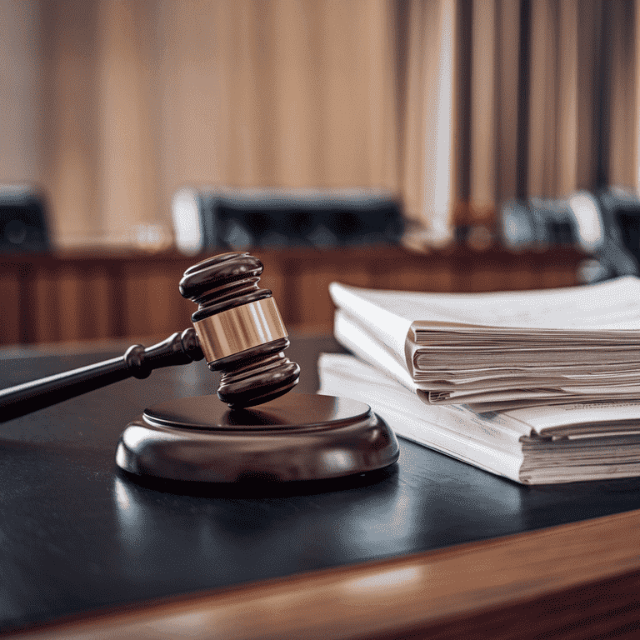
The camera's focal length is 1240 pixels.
[request] Camera-to-gavel head located at <240, 329> range in centimeters? Round it.
[reply] 64
[request] depth from camera for the round sound block located at <256, 440>
I need it in centimeters. Round it.
[reply] 61
[request] Report the point-to-point distance between the round sound block located at <256, 440> and the point at <259, 362>. I need it in centimeters. Round it.
[reply] 5
